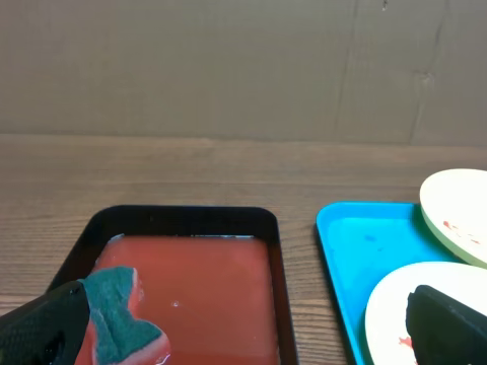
To keep a napkin apart from the sponge at (131, 343), which side of the photo, right or left, should it be placed on?
right

If the robot's rightward approach in the camera view was meant to end in line with the sponge at (131, 343), which error did it make, overshot or stopped short?
overshot

